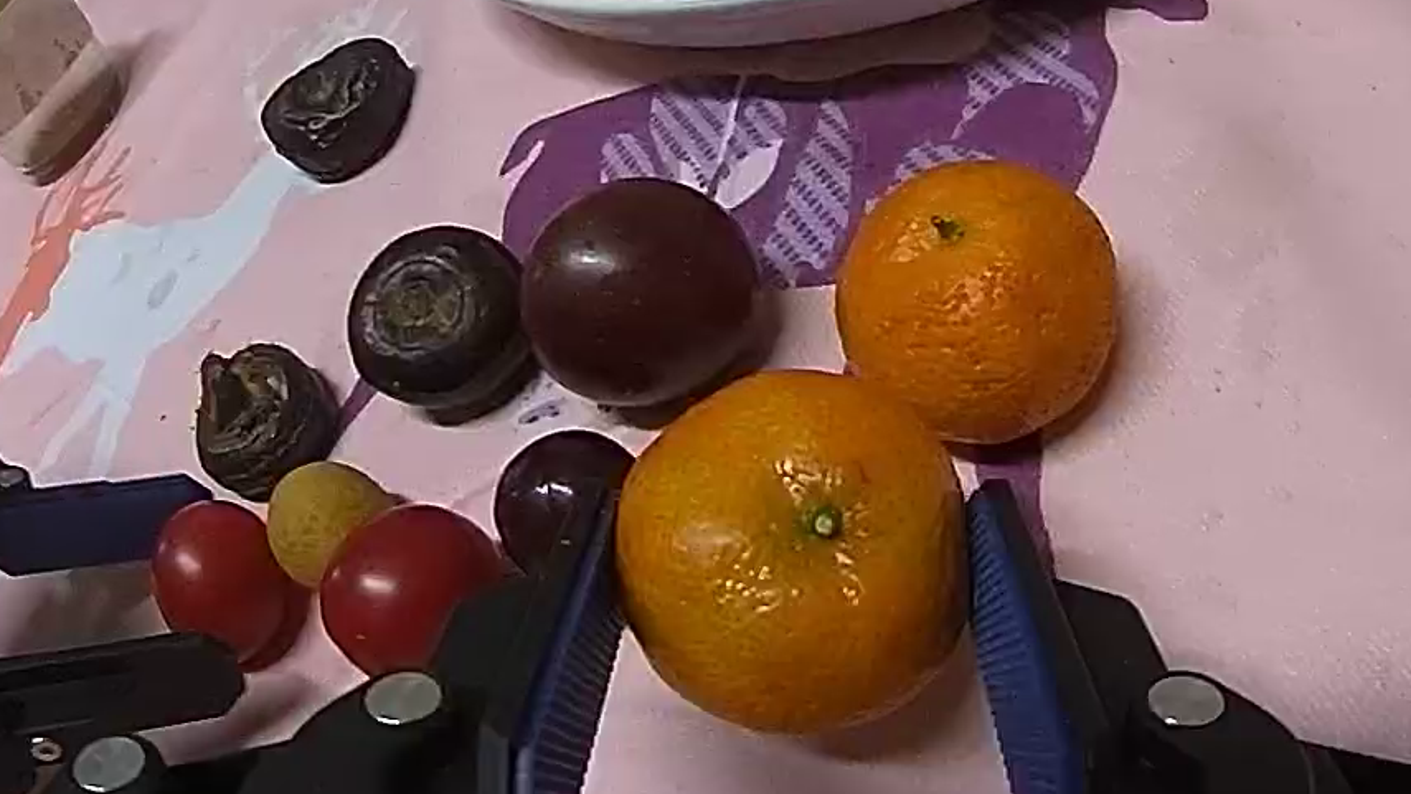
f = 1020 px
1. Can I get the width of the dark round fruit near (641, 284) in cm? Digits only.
4.0
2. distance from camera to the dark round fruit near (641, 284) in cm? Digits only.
16.3
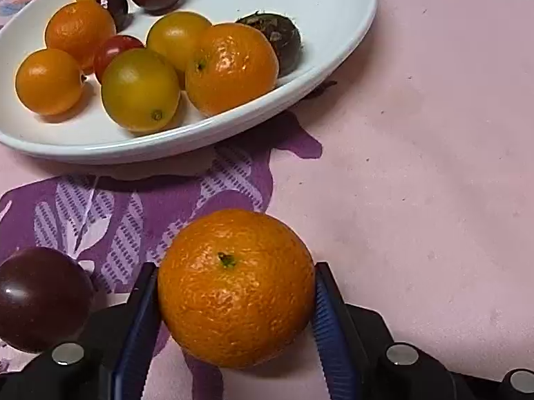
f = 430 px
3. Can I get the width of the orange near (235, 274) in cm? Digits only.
4.1
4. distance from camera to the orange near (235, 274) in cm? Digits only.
10.0
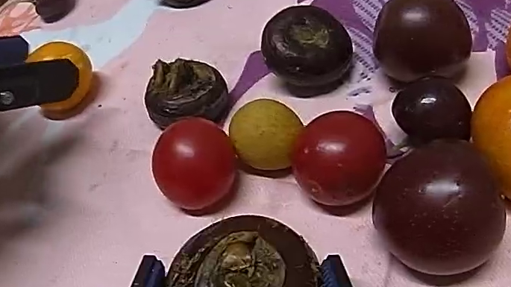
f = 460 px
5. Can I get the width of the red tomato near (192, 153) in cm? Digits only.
2.9
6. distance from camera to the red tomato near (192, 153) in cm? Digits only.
15.1
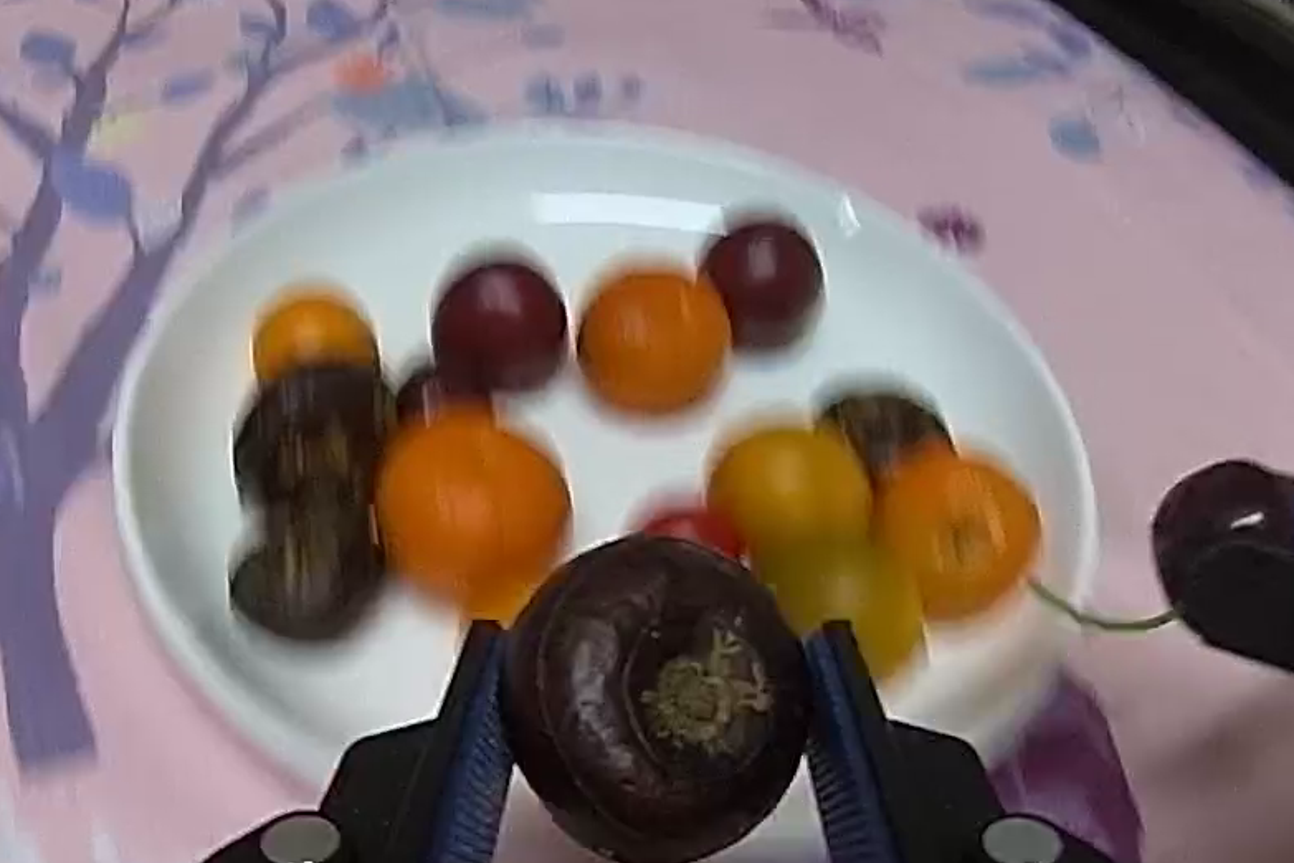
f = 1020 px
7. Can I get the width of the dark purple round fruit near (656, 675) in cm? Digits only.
3.4
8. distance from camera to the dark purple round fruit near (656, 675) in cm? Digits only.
10.3
